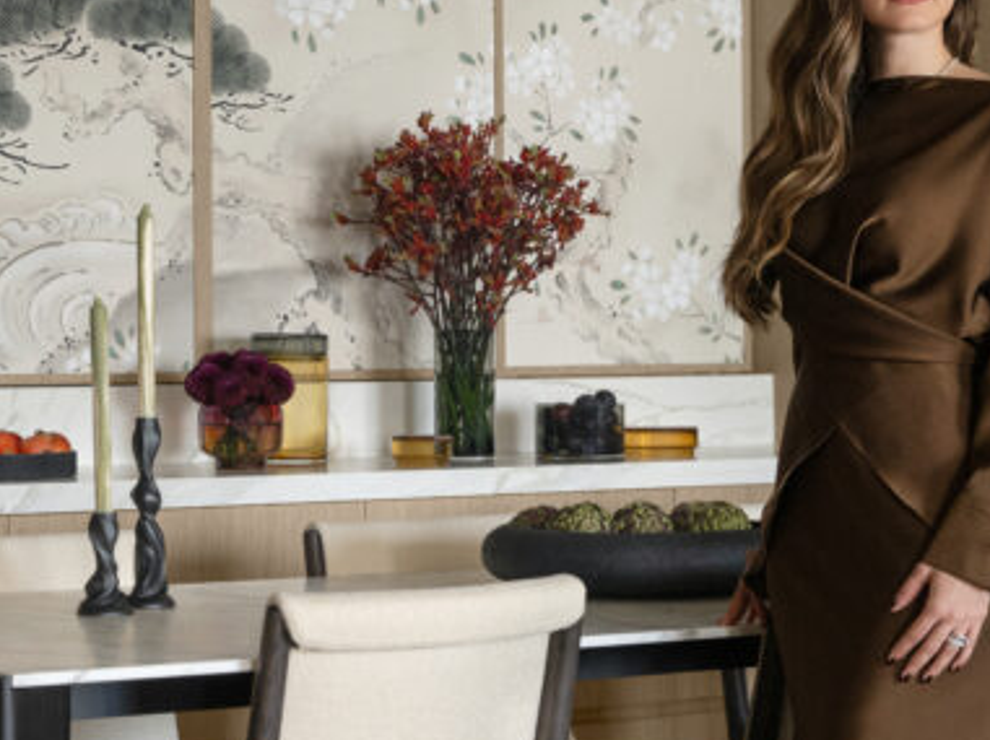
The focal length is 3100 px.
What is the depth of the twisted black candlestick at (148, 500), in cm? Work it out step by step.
Edge pixels: (152, 414), (150, 609)
Actual size ≈ 26.6 cm
Apparent size = √((152 - 150)² + (609 - 414)²) = 195 px
Depth = focal length × actual size / apparent size = 3100 × 26.6 / 195 = 422.9 cm
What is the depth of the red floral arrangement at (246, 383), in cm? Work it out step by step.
Edge pixels: (184, 391), (292, 376)
Actual size ≈ 21.1 cm
Apparent size = √((292 - 184)² + (391 - 376)²) = 109 px
Depth = focal length × actual size / apparent size = 3100 × 21.1 / 109 = 600.1 cm
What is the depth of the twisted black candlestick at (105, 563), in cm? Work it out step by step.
Edge pixels: (93, 511), (106, 616)
Actual size ≈ 14.1 cm
Apparent size = √((106 - 93)² + (616 - 511)²) = 106 px
Depth = focal length × actual size / apparent size = 3100 × 14.1 / 106 = 412.4 cm
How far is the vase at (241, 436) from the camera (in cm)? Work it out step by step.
Edge pixels: (200, 440), (282, 440)
Actual size ≈ 15.9 cm
Apparent size = 282 - 200 = 82 px
Depth = focal length × actual size / apparent size = 3100 × 15.9 / 82 = 601.1 cm
